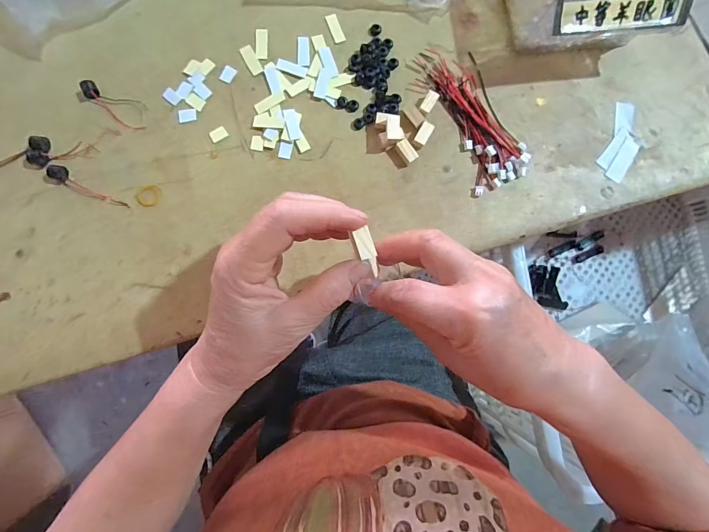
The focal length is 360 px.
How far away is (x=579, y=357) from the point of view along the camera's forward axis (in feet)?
0.699

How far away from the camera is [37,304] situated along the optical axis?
28.8cm

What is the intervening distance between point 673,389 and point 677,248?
41.9 cm

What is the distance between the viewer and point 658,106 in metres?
0.350

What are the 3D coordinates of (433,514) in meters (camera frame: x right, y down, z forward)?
(0.053, 0.167, 0.242)

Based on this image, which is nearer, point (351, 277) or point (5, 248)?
point (351, 277)

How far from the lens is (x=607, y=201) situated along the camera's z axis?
0.337 meters

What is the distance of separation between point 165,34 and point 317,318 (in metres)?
0.302

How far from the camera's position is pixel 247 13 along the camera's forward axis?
32.8 cm

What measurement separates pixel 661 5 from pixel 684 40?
0.106 m

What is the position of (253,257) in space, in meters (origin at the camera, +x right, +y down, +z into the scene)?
(-0.053, -0.005, 0.191)

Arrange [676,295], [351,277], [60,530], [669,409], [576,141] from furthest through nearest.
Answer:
[676,295], [669,409], [576,141], [60,530], [351,277]

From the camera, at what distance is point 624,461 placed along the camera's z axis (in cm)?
22.4

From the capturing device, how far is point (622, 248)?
77.2 centimetres

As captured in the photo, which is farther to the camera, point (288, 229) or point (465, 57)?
point (465, 57)

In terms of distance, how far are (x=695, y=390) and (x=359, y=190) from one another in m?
0.581

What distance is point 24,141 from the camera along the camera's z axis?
0.294m

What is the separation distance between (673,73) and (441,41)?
0.758 feet

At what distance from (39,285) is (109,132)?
13.8cm

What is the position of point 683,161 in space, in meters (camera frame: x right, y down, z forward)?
(0.316, -0.101, 0.347)

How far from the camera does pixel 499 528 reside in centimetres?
23.8

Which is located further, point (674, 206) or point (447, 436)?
point (674, 206)

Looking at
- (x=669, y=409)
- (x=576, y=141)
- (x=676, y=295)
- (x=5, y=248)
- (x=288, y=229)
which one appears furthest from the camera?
(x=676, y=295)
